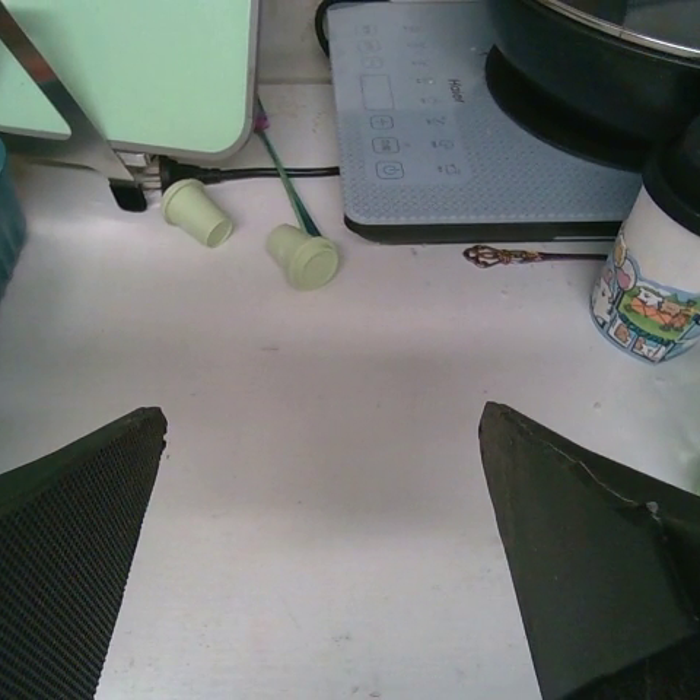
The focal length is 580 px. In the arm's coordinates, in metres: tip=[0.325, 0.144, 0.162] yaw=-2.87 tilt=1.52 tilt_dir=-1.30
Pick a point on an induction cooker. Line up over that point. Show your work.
Induction cooker: pixel (479, 131)
Going straight down, the gripper lands at: (320, 583)
Gap right in the image ≈ 0.111 m
Gap up in the image ≈ 0.284 m
Image right, in the arm's axes = (cos(yaw), sin(yaw)) = (cos(-2.87), sin(-2.87)) = (-0.963, -0.268)
Image up, in the arm's axes = (-sin(yaw), cos(yaw)) = (0.268, -0.963)
Move = gap right × image right + gap up × image up = 0.111 × (-0.963, -0.268) + 0.284 × (0.268, -0.963) = (-0.031, -0.303) m
Goal = tip + move = (0.325, 0.144) + (-0.031, -0.303) = (0.294, -0.159) m
Length of the move = √((-0.031)² + (-0.303)²) = 0.305 m
Already lined up (within 0.02 m)? 0.305 ≥ 0.02, so no
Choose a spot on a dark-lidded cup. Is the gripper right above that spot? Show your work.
Dark-lidded cup: pixel (686, 248)
Going straight down, the gripper lands at: (320, 583)
Gap right in the image ≈ 0.179 m
Gap up in the image ≈ 0.129 m
Image right, in the arm's axes = (cos(yaw), sin(yaw)) = (cos(-2.87), sin(-2.87)) = (-0.963, -0.268)
Image up, in the arm's axes = (-sin(yaw), cos(yaw)) = (0.268, -0.963)
Move = gap right × image right + gap up × image up = 0.179 × (-0.963, -0.268) + 0.129 × (0.268, -0.963) = (-0.138, -0.172) m
Goal = tip + move = (0.325, 0.144) + (-0.138, -0.172) = (0.187, -0.028) m
Length of the move = √((-0.138)² + (-0.172)²) = 0.221 m
Lined up (within 0.02 m)? 0.221 ≥ 0.02, so no
